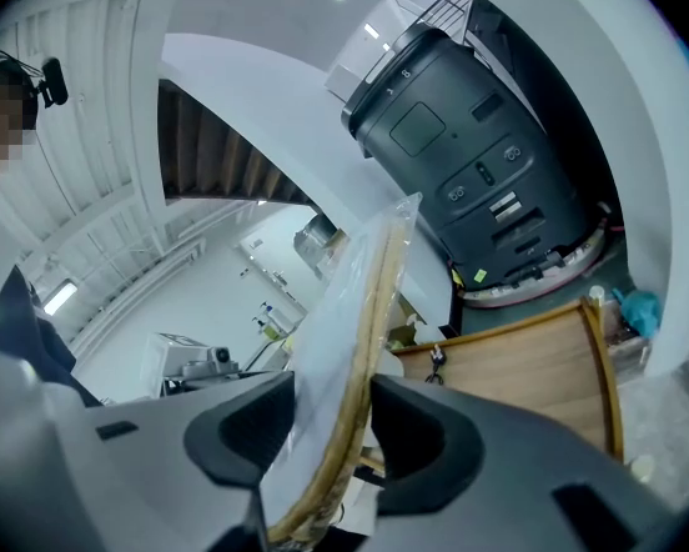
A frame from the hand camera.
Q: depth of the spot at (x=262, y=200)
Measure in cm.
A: Estimated at 238.3 cm.
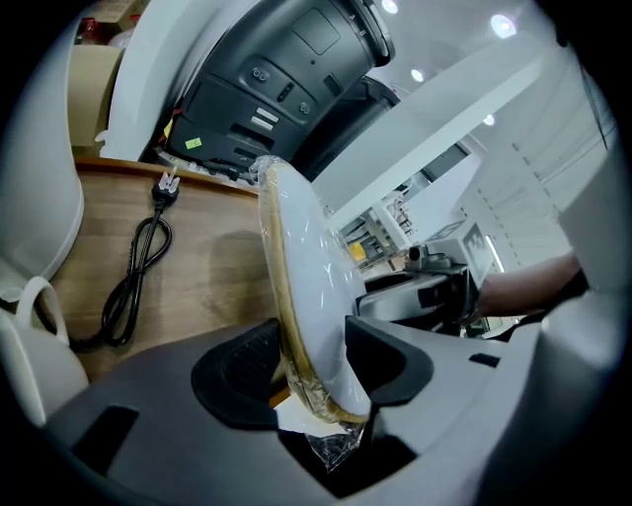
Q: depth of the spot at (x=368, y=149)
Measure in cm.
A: Estimated at 56.9 cm.
